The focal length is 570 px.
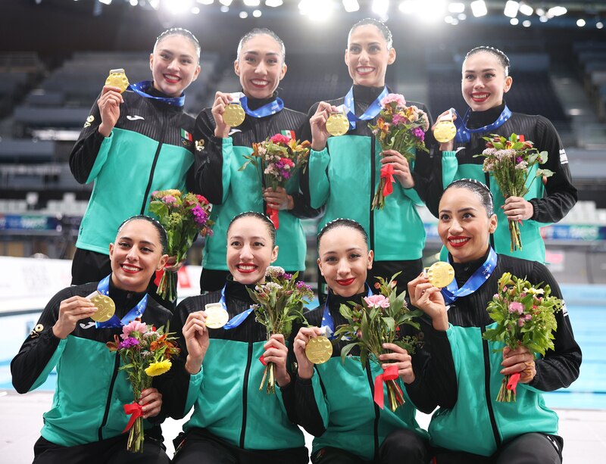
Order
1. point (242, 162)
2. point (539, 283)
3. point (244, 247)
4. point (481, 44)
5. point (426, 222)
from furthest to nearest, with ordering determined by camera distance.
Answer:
point (481, 44) → point (426, 222) → point (242, 162) → point (244, 247) → point (539, 283)

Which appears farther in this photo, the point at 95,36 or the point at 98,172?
the point at 95,36

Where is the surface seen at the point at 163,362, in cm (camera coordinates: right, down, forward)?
(-64, 60, 262)

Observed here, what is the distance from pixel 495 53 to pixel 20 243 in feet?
57.6

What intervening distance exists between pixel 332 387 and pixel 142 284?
3.76 ft

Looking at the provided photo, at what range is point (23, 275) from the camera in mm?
9586

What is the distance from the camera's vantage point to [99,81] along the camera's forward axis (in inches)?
974

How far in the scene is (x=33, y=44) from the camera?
25.4 meters

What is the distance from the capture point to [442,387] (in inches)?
107

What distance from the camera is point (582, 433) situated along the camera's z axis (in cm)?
423

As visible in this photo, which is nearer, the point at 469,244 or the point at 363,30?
the point at 469,244

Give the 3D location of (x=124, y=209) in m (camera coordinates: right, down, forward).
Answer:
(-1.14, -0.15, 3.68)

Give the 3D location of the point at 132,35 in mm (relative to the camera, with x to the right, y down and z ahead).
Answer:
(-7667, -8806, 25797)

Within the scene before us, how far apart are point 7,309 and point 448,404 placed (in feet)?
27.2

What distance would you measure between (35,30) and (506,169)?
26327mm

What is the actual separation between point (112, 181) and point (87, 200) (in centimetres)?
1520

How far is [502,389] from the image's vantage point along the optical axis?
8.51ft

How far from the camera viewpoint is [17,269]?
9430mm

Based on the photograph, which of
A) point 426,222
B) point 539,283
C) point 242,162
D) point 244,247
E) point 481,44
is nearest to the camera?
point 539,283

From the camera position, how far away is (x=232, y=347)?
3.03 metres

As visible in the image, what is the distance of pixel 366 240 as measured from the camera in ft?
10.2

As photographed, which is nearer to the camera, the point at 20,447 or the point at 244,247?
the point at 244,247

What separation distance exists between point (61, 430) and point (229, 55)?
25756 millimetres
